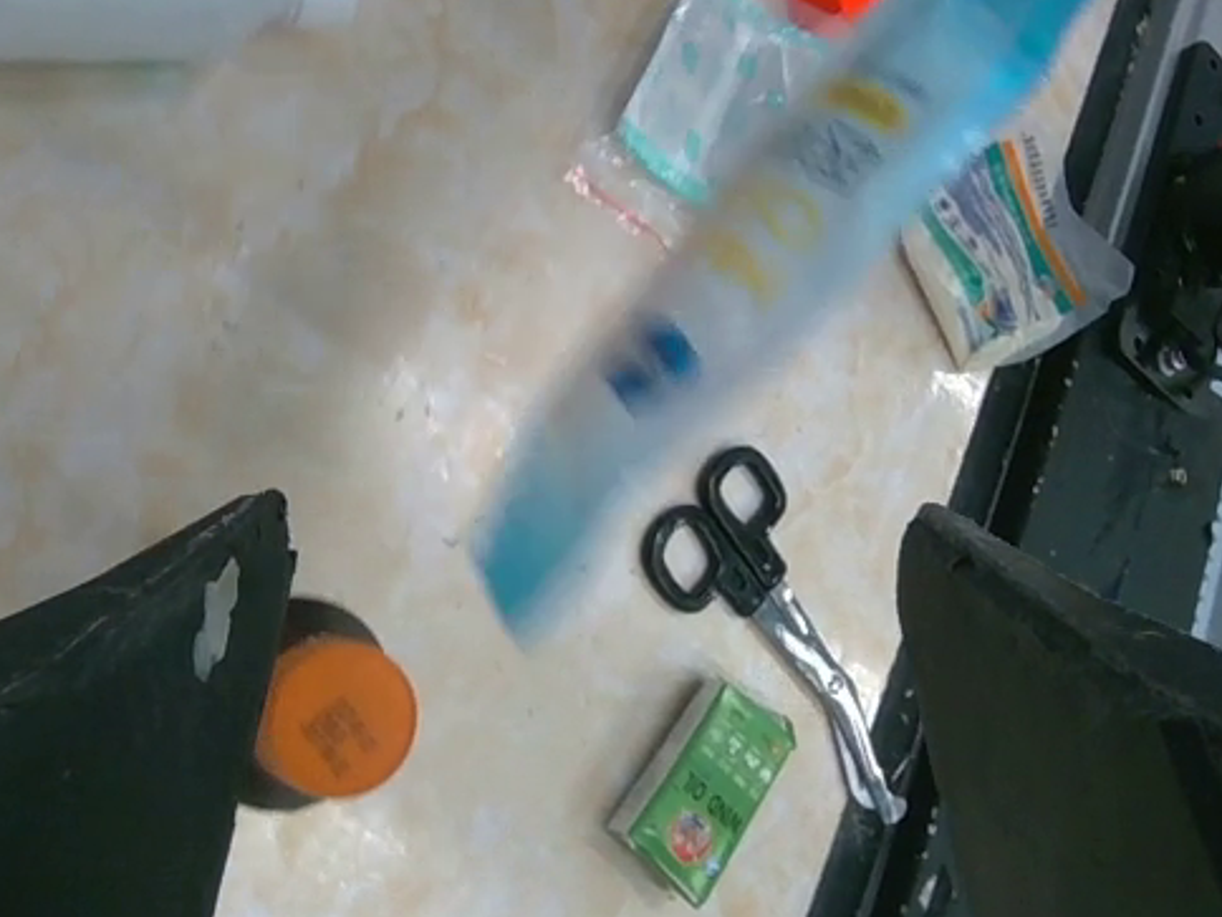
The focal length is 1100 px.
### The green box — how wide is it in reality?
3.6 cm

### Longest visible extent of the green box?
5.9 cm

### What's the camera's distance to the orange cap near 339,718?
20.1 cm

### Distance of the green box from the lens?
33.2 cm

